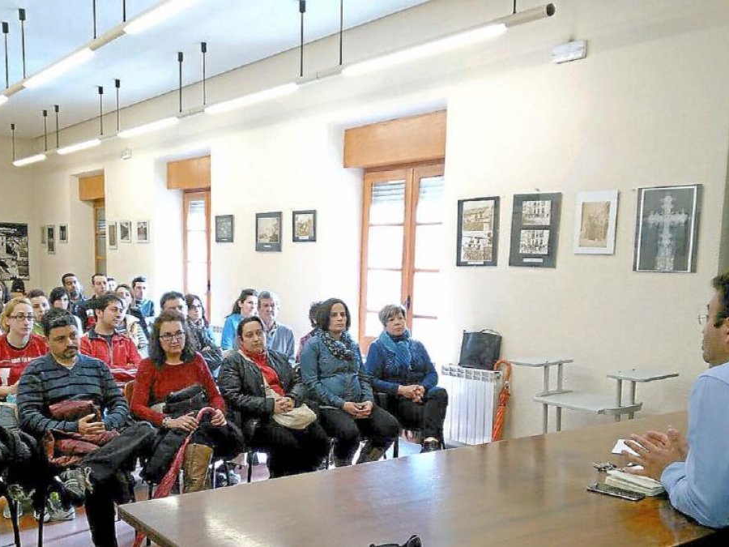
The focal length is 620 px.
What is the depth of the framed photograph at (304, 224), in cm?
612.9
